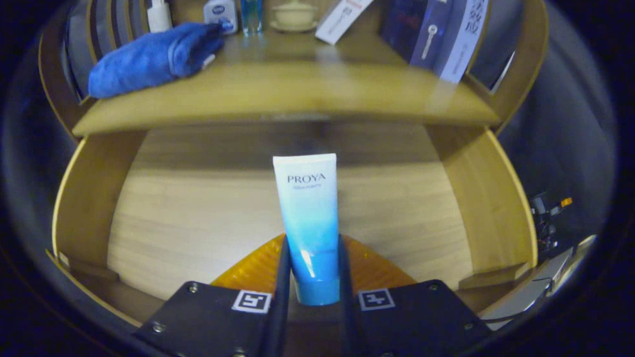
1. Please tell me the depth of the bench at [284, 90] as seen from the camera.
~17.4 cm
2. Please tell me the depth of the tube as seen from the camera.
~12.1 cm
3. Please tell me the depth of the rolled blue towel as seen from the camera.
~13.9 cm
4. Please tell me the depth of the saucer as seen from the camera.
~28.0 cm
